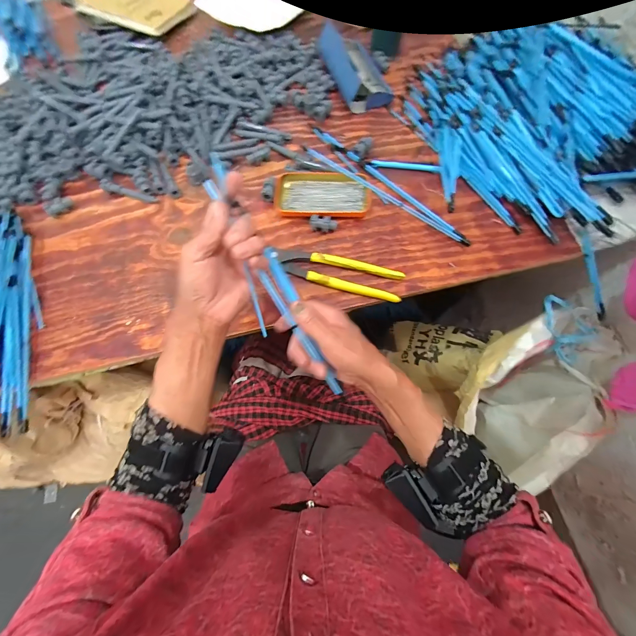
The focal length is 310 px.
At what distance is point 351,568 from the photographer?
23.8 centimetres

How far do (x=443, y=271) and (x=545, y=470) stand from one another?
321mm

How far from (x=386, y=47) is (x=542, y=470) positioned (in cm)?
81.8

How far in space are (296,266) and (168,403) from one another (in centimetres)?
25.1

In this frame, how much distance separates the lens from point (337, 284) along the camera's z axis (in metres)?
0.438

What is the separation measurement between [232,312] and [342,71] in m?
0.523

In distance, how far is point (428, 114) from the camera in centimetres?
55.4

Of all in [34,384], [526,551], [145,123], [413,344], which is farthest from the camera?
[413,344]

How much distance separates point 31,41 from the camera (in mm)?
681

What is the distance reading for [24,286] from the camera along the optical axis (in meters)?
0.457

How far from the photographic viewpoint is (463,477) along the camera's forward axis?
1.042 feet

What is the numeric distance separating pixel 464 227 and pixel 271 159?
0.347 metres

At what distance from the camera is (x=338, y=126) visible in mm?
559

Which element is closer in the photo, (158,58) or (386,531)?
(386,531)

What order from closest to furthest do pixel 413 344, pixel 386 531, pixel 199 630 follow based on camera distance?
1. pixel 199 630
2. pixel 386 531
3. pixel 413 344

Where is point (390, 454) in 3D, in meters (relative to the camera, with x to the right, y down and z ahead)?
(0.129, 0.240, 0.538)

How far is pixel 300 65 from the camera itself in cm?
59.8

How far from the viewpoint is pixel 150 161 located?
0.529m

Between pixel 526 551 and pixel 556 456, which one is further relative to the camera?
pixel 556 456

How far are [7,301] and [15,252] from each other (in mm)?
81

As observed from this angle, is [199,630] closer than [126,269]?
Yes

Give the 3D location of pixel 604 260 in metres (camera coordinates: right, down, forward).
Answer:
(0.599, -0.120, 0.638)

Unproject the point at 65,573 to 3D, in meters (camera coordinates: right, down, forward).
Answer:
(-0.182, 0.184, 0.220)
